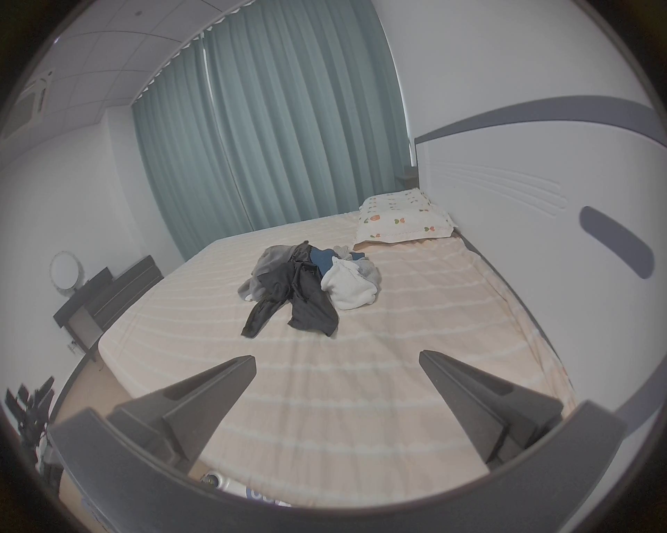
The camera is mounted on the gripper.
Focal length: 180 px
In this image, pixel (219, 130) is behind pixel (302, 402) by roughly 106 cm.
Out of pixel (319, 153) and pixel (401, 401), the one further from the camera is pixel (319, 153).
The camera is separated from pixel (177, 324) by 57 cm.
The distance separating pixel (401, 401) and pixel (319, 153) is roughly 169 cm.
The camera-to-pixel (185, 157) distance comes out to 154 cm.
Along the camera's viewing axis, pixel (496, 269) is 40 cm out.
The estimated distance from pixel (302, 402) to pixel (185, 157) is 262 cm.
